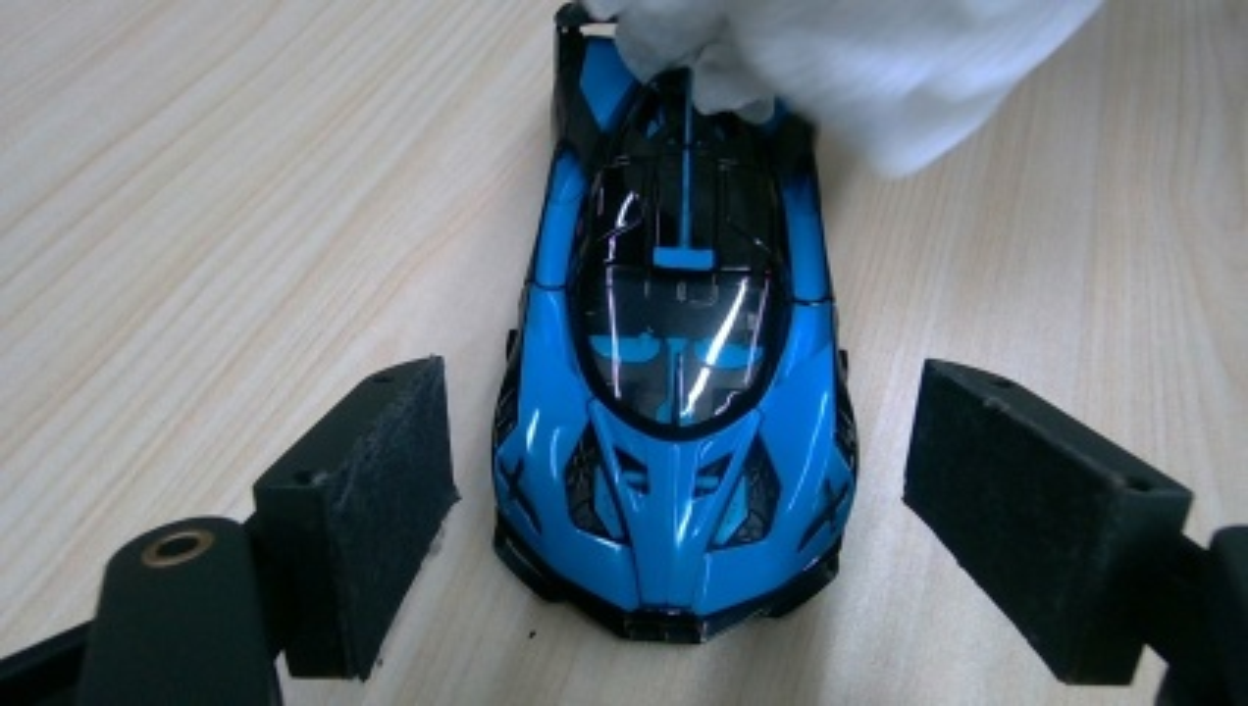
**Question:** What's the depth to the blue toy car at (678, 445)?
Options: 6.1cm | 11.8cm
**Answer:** 11.8cm

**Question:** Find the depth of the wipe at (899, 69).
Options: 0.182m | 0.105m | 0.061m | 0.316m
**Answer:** 0.105m

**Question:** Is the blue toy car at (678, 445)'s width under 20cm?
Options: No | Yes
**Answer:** Yes

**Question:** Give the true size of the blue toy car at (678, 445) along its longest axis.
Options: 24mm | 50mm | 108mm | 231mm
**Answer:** 108mm

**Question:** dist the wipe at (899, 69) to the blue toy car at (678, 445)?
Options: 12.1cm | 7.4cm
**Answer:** 7.4cm

